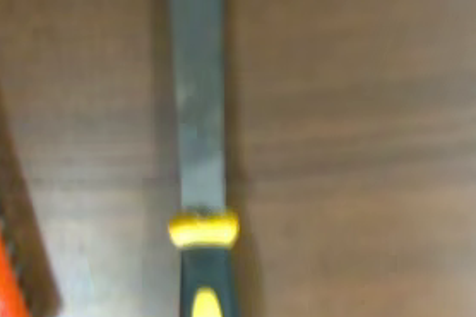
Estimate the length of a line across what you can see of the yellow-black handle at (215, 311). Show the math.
Actual size ≈ 2.2 cm
Opposite edges: (181, 313), (237, 310)
Apparent size = √((237 − 181)² + (313 − 310)²) = 56 px
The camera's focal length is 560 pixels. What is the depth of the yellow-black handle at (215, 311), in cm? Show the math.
Depth = focal length × actual size ÷ apparent size = 560 × 2.2 ÷ 56 = 22.0 cm
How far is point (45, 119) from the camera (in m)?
0.202
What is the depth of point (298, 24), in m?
0.184
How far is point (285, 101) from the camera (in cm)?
19.6
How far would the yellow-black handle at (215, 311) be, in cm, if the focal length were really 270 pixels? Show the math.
Depth = focal length × actual size ÷ apparent size = 270 × 2.2 ÷ 56 = 10.6 cm
